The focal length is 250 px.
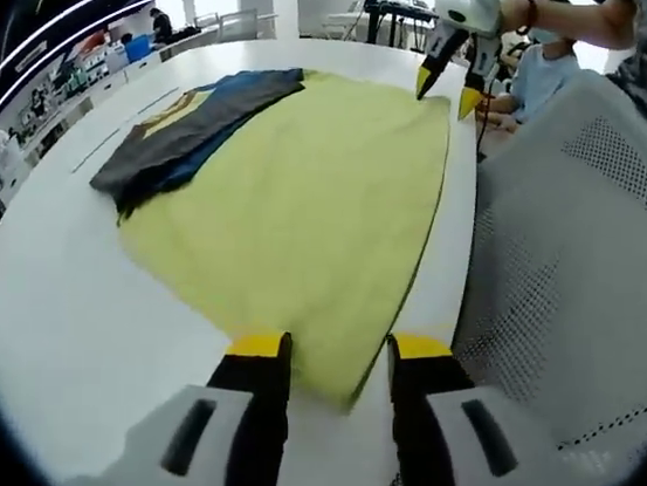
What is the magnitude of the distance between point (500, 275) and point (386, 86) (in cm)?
31.9

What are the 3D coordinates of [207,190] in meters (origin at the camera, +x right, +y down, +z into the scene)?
(-0.099, -0.044, 0.191)

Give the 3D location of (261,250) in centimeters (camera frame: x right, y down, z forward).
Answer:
(-4.0, 0.5, 15.8)

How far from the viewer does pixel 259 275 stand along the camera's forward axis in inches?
5.81

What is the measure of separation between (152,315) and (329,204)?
5.88 inches

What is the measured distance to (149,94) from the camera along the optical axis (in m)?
0.409

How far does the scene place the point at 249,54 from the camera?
494 millimetres

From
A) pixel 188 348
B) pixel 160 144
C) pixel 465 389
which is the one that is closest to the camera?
pixel 465 389

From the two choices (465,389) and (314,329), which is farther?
(314,329)

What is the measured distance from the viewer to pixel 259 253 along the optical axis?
0.156 meters

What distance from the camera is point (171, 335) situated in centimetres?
12.5

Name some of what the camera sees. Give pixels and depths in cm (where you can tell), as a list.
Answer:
- white table [56,307]
- grey mesh chair [583,247]
- seated person [543,67]
- pale yellow garment [315,189]: 18.6 cm

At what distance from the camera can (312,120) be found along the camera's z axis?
24.9 centimetres

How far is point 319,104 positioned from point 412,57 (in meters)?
0.395

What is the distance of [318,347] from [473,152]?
24.3 centimetres

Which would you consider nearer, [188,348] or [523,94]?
[188,348]

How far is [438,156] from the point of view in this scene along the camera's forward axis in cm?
21.0

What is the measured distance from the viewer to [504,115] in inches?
25.07
